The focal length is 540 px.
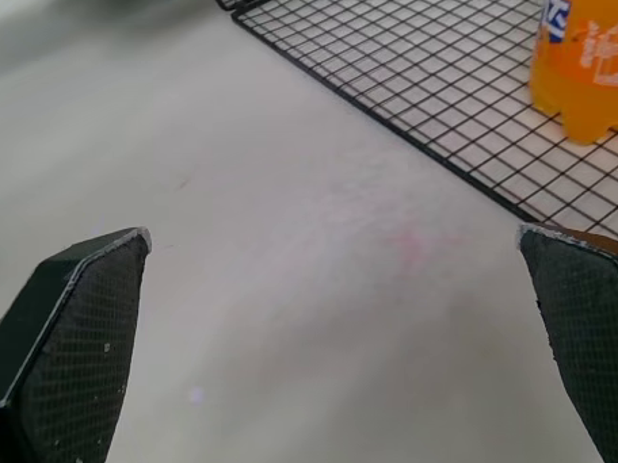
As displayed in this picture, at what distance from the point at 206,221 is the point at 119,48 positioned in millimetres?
176

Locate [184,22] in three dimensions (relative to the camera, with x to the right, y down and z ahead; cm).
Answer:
(-8.2, -13.9, 34.6)

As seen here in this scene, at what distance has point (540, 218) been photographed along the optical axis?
8.21 inches

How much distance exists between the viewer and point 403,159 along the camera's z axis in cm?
23.9

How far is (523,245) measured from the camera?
4.08 inches

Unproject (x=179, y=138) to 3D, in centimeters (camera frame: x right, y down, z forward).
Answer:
(-6.6, -4.8, 27.0)

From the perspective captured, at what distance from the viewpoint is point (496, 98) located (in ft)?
0.850

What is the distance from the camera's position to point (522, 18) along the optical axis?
29.9 centimetres

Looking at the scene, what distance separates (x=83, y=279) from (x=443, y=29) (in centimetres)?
28.0

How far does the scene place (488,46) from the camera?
28.6cm

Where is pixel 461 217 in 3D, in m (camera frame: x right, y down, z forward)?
(0.060, -0.006, 0.214)

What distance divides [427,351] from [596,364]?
10.0 cm

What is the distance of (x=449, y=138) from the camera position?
24.4 centimetres

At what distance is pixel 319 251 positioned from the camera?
21.2cm

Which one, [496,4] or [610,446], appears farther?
[496,4]

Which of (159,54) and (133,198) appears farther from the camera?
(159,54)

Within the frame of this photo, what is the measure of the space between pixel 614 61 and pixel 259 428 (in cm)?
18.1

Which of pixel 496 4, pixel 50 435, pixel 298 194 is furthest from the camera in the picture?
pixel 496 4

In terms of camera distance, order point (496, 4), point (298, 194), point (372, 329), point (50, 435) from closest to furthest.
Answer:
point (50, 435), point (372, 329), point (298, 194), point (496, 4)

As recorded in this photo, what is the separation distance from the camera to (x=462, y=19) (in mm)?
304

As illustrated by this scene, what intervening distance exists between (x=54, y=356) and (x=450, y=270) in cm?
15.8

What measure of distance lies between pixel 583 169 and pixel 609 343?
168mm

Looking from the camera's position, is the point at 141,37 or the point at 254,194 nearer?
the point at 254,194
